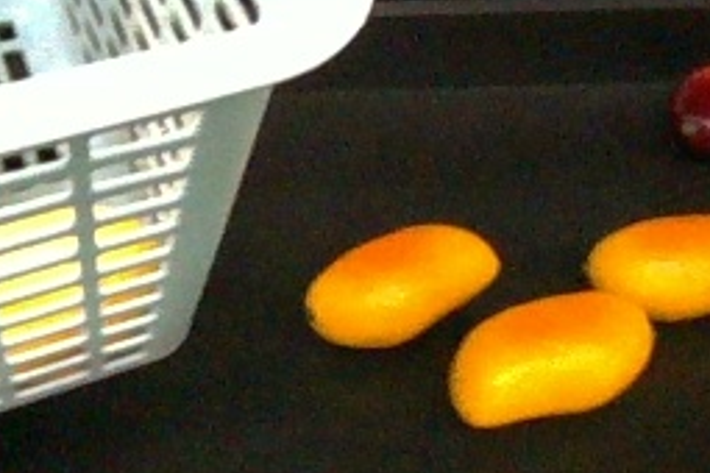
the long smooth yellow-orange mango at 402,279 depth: 61 cm
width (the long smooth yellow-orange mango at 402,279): 6 cm
